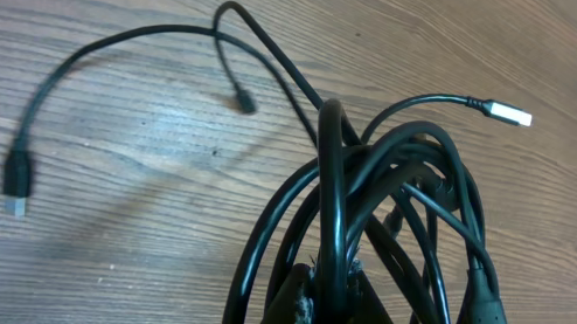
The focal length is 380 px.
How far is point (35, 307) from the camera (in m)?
0.24
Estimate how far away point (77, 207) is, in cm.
25.7
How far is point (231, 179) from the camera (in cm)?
31.5
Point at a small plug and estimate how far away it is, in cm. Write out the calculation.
Location: (18, 167)
Edge pixels: (15, 215), (19, 150)
Size in pixels = √((19 - 15)² + (215 - 150)²) = 65 px
True size ≈ 4.2 cm
Depth = focal length × true size / size in pixels = 380 × 4.2 / 65 = 24.6 cm
